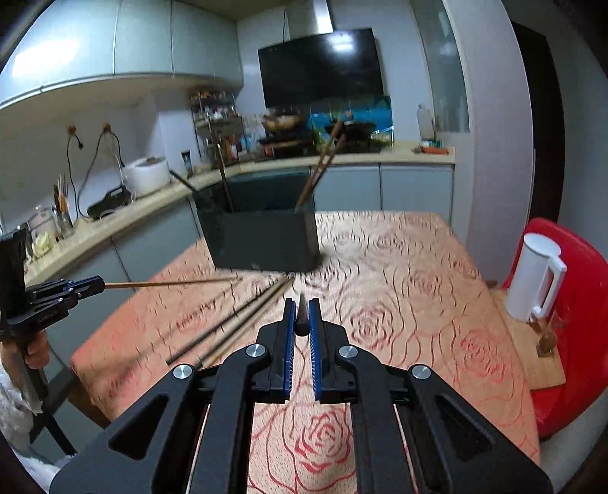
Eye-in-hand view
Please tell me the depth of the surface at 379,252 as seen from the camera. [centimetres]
Close to 42.9 centimetres.
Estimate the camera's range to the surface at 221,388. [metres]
Looks like 0.056 metres.
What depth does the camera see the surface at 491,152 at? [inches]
I'd say 24.1 inches.
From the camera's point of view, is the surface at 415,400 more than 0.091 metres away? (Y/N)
N
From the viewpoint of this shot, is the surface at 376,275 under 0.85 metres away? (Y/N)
Y
